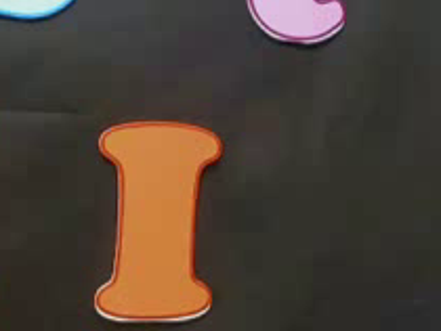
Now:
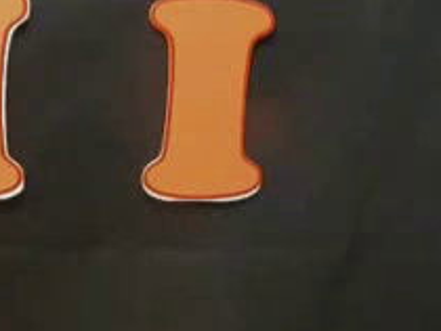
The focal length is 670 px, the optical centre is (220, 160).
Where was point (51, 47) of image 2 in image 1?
[4, 174]
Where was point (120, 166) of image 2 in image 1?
[73, 288]
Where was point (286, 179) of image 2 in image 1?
[235, 298]
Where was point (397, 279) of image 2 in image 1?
out of view
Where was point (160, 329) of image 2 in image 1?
out of view
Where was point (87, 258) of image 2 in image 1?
out of view
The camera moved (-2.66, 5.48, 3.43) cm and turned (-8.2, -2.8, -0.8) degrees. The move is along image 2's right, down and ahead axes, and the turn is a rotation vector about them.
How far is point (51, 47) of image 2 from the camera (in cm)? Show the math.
Match in image 1: (4, 174)
Lens distortion: too large to triangulate
Depth by eye ~ 81.1 cm
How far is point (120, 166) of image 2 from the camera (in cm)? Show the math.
Match in image 1: (73, 288)
Lens distortion: too large to triangulate
Depth by eye ~ 83.7 cm
